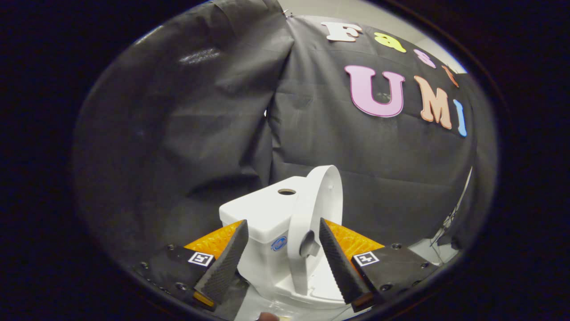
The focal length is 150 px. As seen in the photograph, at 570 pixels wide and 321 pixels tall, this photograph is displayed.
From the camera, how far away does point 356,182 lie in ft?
2.068

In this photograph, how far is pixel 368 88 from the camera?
1.722ft

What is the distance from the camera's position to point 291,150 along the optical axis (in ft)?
2.155

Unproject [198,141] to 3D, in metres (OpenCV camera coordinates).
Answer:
(-0.214, -0.069, 0.296)

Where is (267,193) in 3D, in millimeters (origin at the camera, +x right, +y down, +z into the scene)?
(-51, 76, 344)

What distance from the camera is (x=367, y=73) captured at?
500 mm

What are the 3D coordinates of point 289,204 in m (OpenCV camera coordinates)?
(0.001, 0.091, 0.295)

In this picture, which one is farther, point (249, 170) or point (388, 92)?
point (388, 92)

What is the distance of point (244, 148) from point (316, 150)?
348 millimetres

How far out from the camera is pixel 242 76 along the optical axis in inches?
14.82

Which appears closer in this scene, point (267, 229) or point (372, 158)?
point (267, 229)

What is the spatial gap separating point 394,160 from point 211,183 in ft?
2.404

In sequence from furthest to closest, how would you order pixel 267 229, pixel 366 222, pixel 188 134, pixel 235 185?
pixel 366 222, pixel 235 185, pixel 188 134, pixel 267 229

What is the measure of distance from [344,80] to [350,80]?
3.0 cm

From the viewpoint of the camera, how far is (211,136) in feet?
1.059

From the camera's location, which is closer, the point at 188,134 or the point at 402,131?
the point at 188,134

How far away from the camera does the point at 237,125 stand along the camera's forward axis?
1.308 ft

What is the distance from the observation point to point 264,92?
50.0 cm

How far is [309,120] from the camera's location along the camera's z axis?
0.633 m

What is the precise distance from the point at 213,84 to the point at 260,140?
0.972 feet

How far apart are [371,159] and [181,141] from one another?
702 mm

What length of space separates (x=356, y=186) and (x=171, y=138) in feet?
2.382

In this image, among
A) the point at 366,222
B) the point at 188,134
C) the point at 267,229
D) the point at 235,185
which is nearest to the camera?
the point at 267,229
